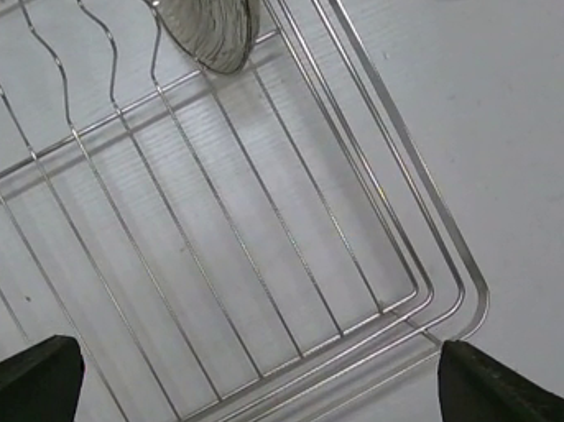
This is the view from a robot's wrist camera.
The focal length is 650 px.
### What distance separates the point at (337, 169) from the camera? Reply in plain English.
44.8 cm.

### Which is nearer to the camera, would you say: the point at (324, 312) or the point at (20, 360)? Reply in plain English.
The point at (20, 360) is closest.

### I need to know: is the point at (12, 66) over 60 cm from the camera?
no

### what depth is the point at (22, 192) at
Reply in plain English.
43.3 cm or so.

